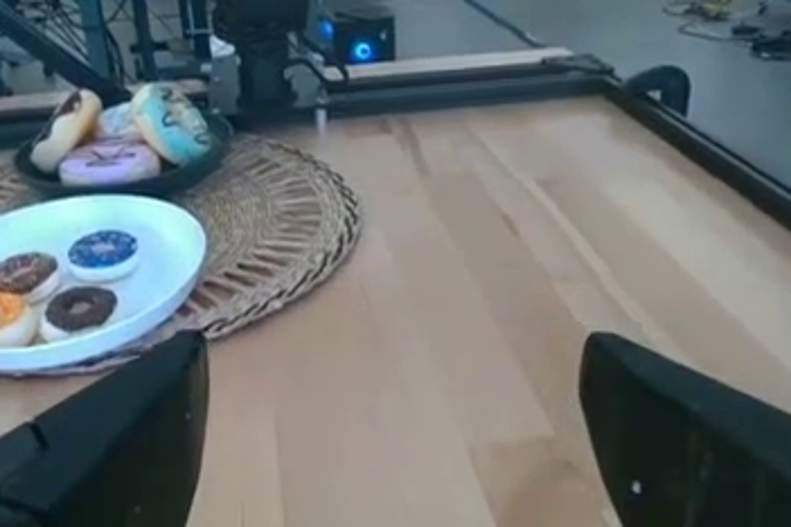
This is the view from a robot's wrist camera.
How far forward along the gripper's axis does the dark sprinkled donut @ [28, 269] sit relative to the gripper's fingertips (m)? about 0.36 m
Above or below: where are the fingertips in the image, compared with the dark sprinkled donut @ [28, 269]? below
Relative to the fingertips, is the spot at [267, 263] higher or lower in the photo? higher
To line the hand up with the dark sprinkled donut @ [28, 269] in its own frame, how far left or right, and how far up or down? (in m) 0.20 m to the left and 0.12 m down
